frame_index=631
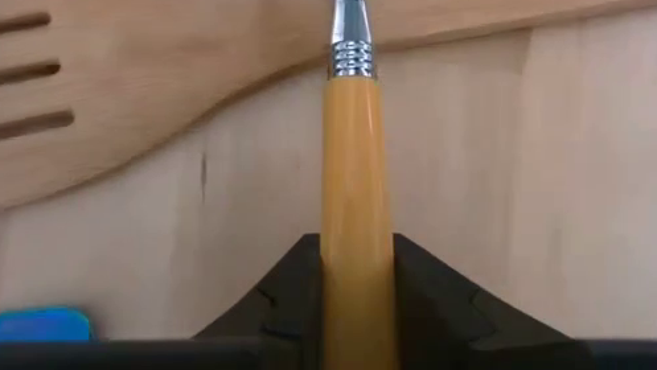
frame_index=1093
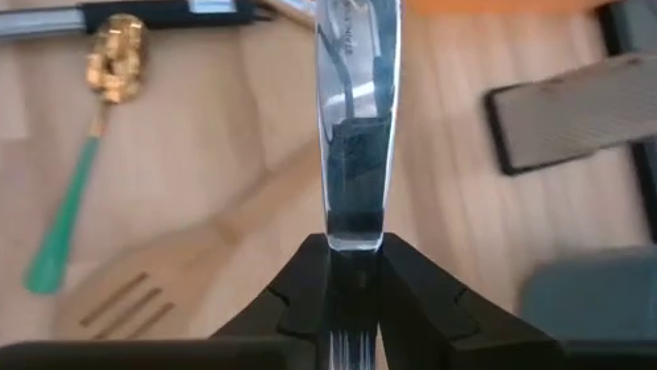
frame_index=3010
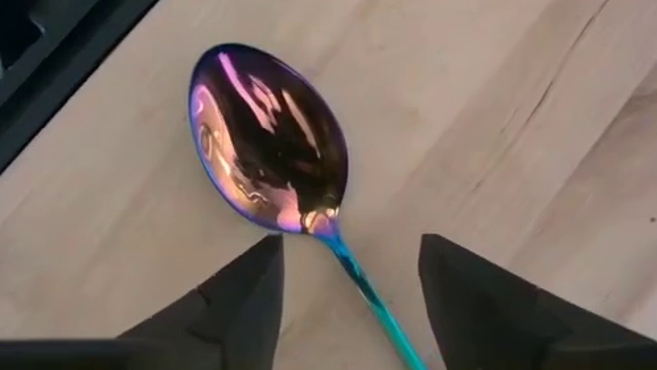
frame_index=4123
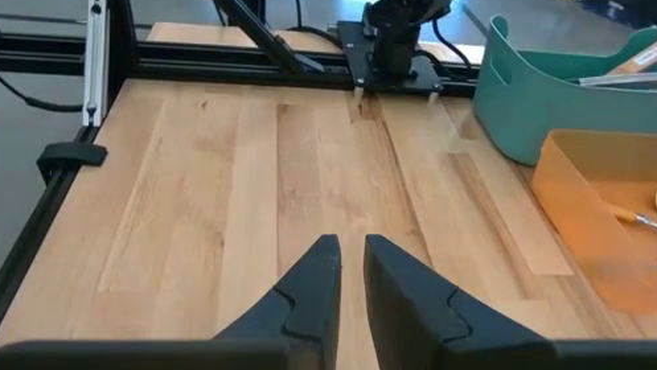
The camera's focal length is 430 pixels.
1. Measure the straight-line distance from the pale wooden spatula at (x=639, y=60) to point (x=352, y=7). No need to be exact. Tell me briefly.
Best guess: 290cm.
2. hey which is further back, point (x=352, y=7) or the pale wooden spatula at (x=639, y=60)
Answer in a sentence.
Point (x=352, y=7) is further.
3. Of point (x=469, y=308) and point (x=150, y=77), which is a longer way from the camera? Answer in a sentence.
The more distant is point (x=150, y=77).
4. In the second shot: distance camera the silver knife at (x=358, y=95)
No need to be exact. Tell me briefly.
9cm from the camera.
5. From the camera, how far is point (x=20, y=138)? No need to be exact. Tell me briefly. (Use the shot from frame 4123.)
Roughly 165cm from the viewpoint.
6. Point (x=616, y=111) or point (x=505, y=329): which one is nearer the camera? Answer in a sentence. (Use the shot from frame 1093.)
Point (x=505, y=329) is nearer the lens.
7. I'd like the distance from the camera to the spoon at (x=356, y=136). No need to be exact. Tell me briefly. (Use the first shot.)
9cm.
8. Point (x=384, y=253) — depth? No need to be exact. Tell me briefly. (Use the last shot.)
9cm from the camera.
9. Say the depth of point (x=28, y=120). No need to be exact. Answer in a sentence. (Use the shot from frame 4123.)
The depth is 173cm.
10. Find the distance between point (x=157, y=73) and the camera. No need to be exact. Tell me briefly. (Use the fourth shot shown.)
Maybe 55cm.
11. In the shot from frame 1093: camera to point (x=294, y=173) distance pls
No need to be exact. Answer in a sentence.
That's 31cm.
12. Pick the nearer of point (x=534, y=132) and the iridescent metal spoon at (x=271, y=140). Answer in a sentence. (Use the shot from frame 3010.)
Pretty sure it's the iridescent metal spoon at (x=271, y=140).
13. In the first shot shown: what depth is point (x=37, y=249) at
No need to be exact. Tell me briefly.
11cm or so.
